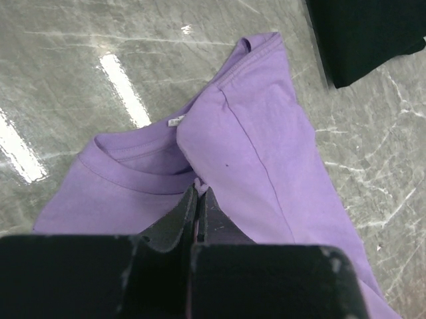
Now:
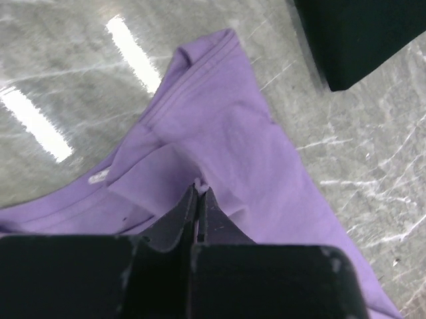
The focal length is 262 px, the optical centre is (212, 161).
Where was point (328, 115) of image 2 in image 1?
[331, 110]
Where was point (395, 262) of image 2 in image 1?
[378, 247]
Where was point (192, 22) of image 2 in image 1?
[249, 24]
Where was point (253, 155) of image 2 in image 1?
[282, 127]
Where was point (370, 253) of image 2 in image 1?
[360, 234]
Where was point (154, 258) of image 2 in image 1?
on the gripper
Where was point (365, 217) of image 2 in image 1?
[356, 200]
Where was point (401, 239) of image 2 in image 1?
[382, 226]
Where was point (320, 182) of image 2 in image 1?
[325, 162]
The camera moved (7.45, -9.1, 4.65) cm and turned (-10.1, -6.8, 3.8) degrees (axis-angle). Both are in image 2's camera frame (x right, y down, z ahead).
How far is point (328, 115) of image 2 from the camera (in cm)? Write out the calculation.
Same point in image 1: (331, 110)
Lens distortion: small
With the camera's turn undone = (331, 110) rotated by (10.1, 6.8, -3.8) degrees = (373, 44)
Shift in y = 44 - 115 = -71 px
Pixels from centre = 44 - 161 = -117 px
Depth = (focal length · move down - pixels from centre · move ahead) / shift = (262 · (-9.1) - (-117) · 4.65) / (-71) = (-2384.2 - (-544.05)) / (-71) = -1840.15 / (-71) = 25.9 cm
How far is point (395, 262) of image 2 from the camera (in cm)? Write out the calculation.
Same point in image 1: (378, 247)
Lens distortion: small
With the camera's turn undone = (378, 247) rotated by (10.1, 6.8, -3.8) degrees = (422, 191)
Shift in y = 191 - 262 = -71 px
Pixels from centre = 191 - 161 = 30 px
Depth = (focal length · move down - pixels from centre · move ahead) / shift = (262 · (-9.1) - 30 · 4.65) / (-71) = (-2384.2 - 139.5) / (-71) = -2523.7 / (-71) = 35.5 cm
